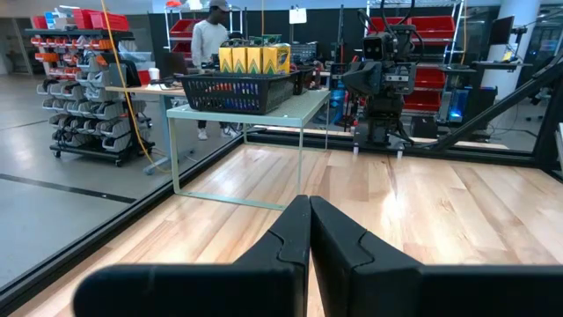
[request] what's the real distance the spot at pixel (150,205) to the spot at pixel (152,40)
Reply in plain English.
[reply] Around 199.1 inches.
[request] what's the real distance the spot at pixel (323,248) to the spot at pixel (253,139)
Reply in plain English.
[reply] Around 29.2 inches.
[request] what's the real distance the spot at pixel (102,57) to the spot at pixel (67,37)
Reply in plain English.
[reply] Around 15.9 inches.
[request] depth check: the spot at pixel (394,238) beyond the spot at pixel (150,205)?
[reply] nope
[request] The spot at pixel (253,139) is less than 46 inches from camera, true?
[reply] yep
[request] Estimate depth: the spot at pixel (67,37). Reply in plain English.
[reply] Depth: 98.2 inches.
